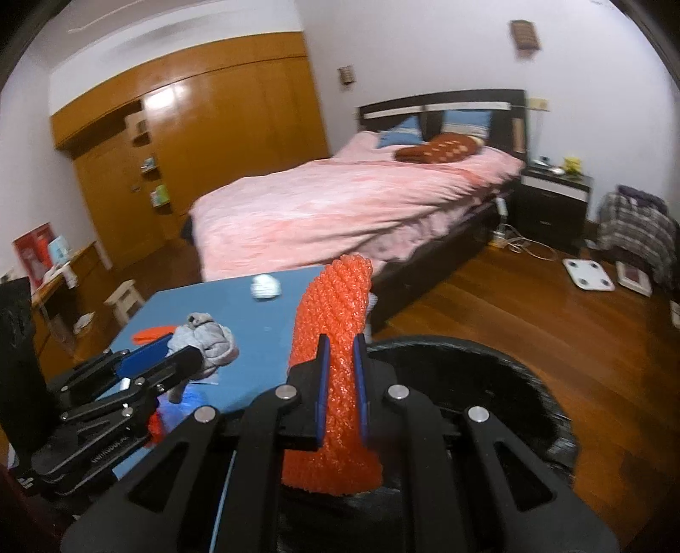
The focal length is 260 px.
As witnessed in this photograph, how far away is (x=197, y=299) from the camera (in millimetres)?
579

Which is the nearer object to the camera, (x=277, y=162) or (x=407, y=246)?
(x=407, y=246)

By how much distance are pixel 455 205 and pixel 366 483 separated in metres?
1.254

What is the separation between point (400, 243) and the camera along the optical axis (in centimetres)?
101.1

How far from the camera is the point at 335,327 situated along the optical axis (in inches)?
5.13

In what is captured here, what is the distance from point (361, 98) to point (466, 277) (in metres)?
2.465

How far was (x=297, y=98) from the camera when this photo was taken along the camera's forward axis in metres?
2.897

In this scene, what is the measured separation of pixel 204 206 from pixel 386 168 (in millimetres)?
1143

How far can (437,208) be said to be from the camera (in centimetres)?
105.4

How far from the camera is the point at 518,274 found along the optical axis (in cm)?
115.0

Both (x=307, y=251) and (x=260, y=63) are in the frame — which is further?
(x=260, y=63)

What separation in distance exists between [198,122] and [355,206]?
2771mm

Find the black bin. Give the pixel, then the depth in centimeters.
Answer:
(489, 383), 27.2 centimeters

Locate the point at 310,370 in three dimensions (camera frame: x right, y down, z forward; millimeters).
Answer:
(-11, 34, 91)

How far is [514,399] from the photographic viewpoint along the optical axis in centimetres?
23.8

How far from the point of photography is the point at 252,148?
287.2 cm

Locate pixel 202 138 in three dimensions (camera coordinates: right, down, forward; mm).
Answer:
(-1666, -1682, 2463)

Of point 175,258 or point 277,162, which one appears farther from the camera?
point 277,162
